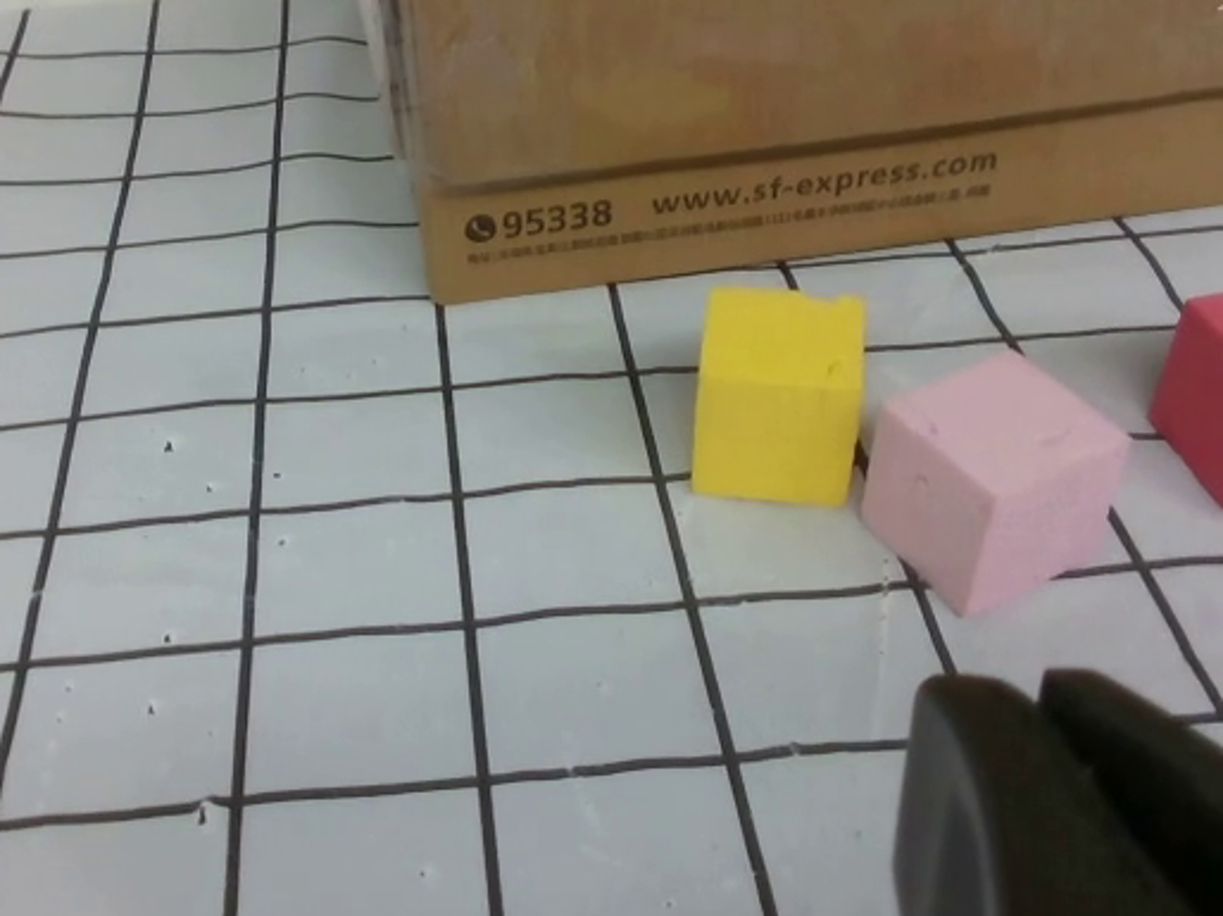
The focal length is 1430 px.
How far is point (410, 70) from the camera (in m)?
0.35
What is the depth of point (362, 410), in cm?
37.4
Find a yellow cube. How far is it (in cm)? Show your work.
Location: (774, 398)
Opposite edges: (770, 500), (786, 291)
Size in the image = √((786 - 770)² + (500 - 291)²) = 210 px
Physical size ≈ 4.9 cm
Distance = focal length × physical size / size in the image = 1430 × 4.9 / 210 = 33.4 cm
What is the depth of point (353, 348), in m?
0.39
